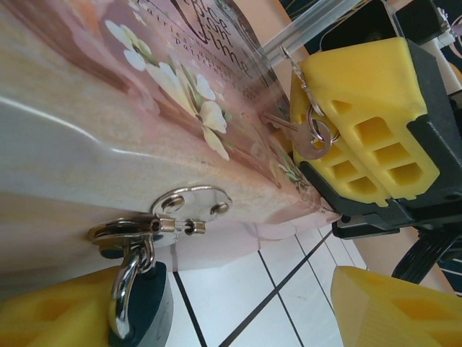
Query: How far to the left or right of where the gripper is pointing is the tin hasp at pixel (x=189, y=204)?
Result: 0.4 inches left.
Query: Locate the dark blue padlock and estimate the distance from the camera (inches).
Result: (x=150, y=307), 2.9 inches
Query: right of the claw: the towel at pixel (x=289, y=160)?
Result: I can't tell, because I don't see any towel.
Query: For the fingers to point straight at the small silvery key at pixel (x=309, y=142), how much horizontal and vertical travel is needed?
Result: 1.1 inches right, 1.4 inches up.
